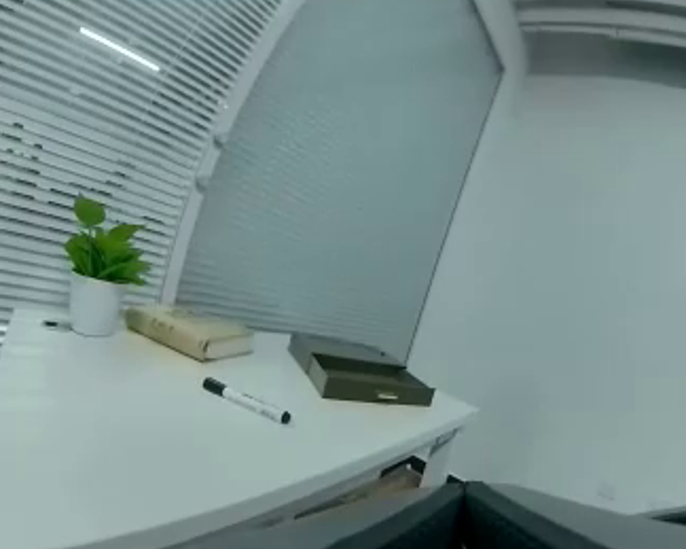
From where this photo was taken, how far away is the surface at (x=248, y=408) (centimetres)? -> 42.9 centimeters
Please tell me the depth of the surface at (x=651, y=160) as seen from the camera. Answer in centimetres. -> 107.9 centimeters
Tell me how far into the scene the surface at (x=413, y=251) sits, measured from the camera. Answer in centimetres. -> 139.3 centimeters
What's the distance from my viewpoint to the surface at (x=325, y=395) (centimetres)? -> 54.0 centimeters
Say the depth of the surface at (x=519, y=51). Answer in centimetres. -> 157.5 centimeters
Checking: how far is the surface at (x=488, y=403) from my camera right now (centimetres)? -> 129.5 centimeters
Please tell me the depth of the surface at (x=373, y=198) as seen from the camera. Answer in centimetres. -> 117.1 centimeters
